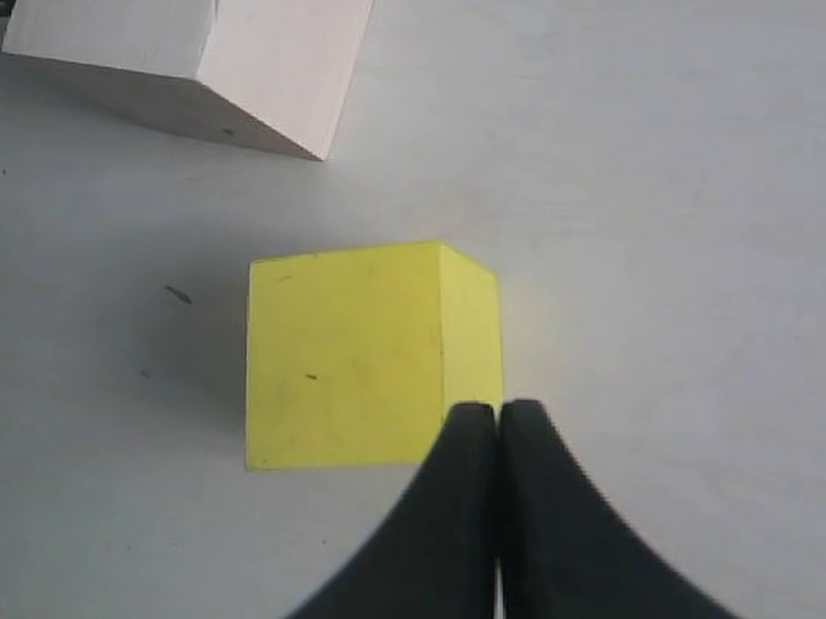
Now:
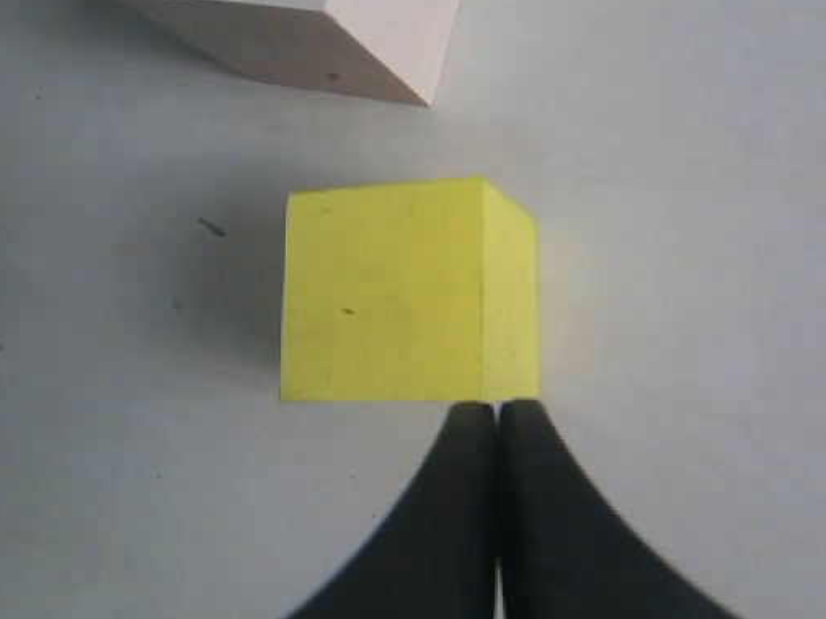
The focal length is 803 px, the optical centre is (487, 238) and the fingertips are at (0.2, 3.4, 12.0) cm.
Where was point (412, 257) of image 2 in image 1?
[372, 321]
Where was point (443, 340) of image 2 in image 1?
[405, 402]
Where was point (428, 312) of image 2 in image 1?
[390, 375]
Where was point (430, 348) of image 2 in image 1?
[392, 410]
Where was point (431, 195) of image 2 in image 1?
[390, 259]
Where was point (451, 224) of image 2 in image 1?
[409, 287]
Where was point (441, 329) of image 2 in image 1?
[403, 390]
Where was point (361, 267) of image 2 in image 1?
[322, 332]
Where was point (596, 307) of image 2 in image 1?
[558, 360]
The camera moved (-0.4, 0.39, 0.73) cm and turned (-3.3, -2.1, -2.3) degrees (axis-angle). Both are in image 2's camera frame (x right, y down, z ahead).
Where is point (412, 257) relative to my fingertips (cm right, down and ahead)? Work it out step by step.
Same point in image 1: (372, 321)
Lens distortion: small
Corrected for the turn = (372, 321) rotated by (3.3, 2.1, 2.3) degrees = (400, 270)
Parallax in y = 270 - 257 = 13 px
Pixels from centre = 270 - 238 = 32 px
Depth = (focal length · move down - pixels from centre · move ahead) / parallax = (803 · 0.39 - 32 · 0.73) / 13 = (313.17 - 23.36) / 13 = 289.81 / 13 = 22.3 cm
Right of the camera = (x - centre x) · depth / focal length = (412 - 487) · 22.3 / 803 = -2.1 cm
Down from the camera = (y - centre y) · depth / focal length = (257 - 238) · 22.3 / 803 = 0.5 cm
From the fingertips = (right, down, depth) - fingertips = (-2.1, 0.5, 22.3) - (0.2, 3.4, 12.0) = (-2.3, -2.9, 10.3) cm
Between the fingers? no
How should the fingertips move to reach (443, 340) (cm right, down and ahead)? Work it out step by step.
Same point in image 1: (405, 402)
Lens distortion: small
Corrected for the turn = (405, 402) rotated by (3.3, 2.1, 2.3) degrees = (430, 351)
Parallax in x = 430 - 443 = -13 px
Pixels from centre = 430 - 487 = -57 px
Depth = (focal length · move right - pixels from centre · move ahead) / parallax = (803 · (-0.4) - (-57) · 0.73) / (-13) = (-321.2 - (-41.61)) / (-13) = -279.59 / (-13) = 21.5 cm
Right of the camera = (x - centre x) · depth / focal length = (443 - 487) · 21.5 / 803 = -1.2 cm
Down from the camera = (y - centre y) · depth / focal length = (340 - 238) · 21.5 / 803 = 2.7 cm
From the fingertips = (right, down, depth) - fingertips = (-1.2, 2.7, 21.5) - (0.2, 3.4, 12.0) = (-1.4, -0.7, 9.5) cm
Between the fingers? no
